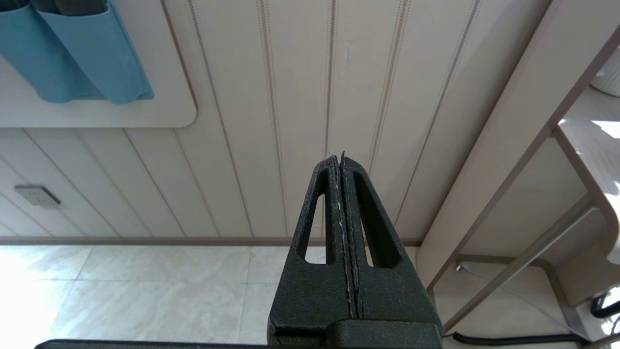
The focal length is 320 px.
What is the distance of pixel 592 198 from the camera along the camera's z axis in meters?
0.401

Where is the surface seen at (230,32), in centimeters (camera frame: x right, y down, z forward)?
(-13.7, -24.8, 54.0)

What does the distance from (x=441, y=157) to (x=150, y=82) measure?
66.3 cm

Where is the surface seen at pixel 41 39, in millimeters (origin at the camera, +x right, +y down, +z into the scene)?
(-426, -219, 498)

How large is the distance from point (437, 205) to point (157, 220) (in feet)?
2.802

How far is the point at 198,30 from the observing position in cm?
53.6

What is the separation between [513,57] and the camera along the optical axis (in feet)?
1.892

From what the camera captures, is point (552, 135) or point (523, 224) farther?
point (523, 224)

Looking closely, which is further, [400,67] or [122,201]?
[122,201]

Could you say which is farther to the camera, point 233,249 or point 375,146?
point 233,249

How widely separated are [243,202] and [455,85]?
24.35 inches

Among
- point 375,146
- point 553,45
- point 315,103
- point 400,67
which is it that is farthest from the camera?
point 375,146

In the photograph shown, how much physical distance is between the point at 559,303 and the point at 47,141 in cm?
150.5

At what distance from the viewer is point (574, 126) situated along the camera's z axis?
0.458 metres

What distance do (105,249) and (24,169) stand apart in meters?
0.390

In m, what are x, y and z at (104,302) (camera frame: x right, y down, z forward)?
(-0.645, 0.391, 0.980)

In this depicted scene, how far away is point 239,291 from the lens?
38.91 inches

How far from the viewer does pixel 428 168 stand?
2.648 ft

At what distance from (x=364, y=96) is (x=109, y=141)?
0.586 metres

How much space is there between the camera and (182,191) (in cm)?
87.2

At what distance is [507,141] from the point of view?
22.77 inches

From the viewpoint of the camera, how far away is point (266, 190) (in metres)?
0.874

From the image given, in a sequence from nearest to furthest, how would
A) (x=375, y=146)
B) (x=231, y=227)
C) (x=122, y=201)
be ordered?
(x=375, y=146)
(x=122, y=201)
(x=231, y=227)
